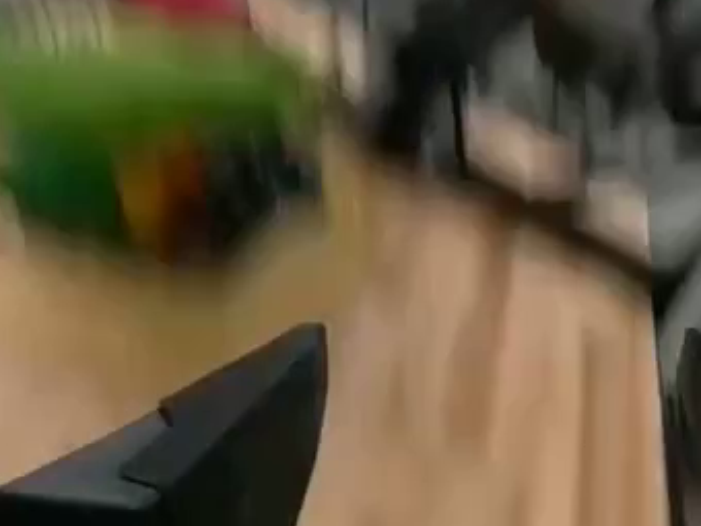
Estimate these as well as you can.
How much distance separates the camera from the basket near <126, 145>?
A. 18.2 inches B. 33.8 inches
A.
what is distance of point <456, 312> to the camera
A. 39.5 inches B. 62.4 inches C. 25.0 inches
C.
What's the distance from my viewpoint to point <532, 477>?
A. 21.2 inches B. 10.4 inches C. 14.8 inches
A.
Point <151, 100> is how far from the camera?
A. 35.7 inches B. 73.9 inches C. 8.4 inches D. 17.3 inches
D.
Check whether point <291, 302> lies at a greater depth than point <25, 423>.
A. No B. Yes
B.
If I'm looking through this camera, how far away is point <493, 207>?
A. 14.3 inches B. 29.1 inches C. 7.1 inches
B.
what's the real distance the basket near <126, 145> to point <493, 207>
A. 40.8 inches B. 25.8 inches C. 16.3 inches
C.
